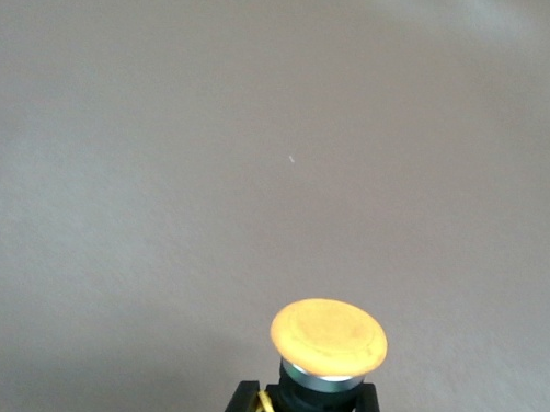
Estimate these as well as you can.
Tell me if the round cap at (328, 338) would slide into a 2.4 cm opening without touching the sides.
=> No.
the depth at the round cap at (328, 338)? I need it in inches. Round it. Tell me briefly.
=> Measured from the camera, the round cap at (328, 338) is 5 in away.
